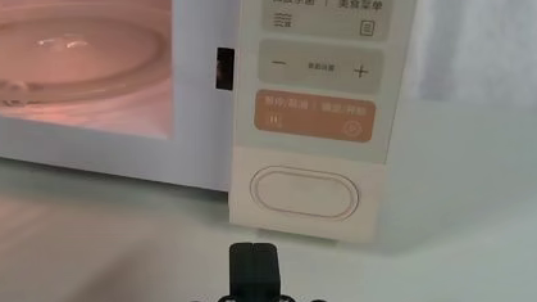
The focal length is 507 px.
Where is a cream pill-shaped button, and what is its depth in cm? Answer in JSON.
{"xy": [303, 192], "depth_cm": 26.8}
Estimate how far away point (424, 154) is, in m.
0.395
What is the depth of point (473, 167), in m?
0.381
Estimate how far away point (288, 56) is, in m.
0.240
